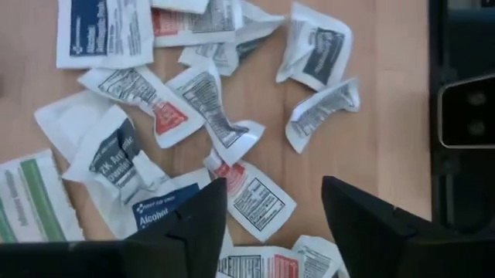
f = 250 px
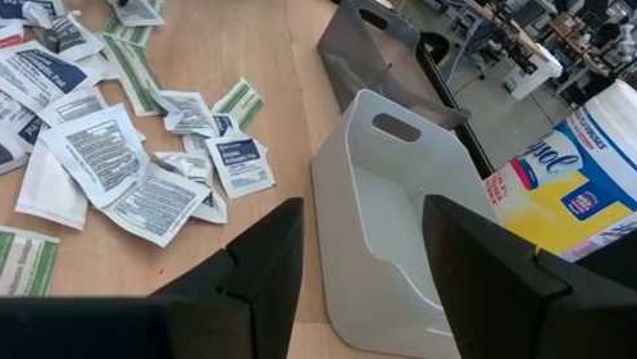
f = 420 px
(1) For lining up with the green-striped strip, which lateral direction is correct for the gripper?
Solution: left
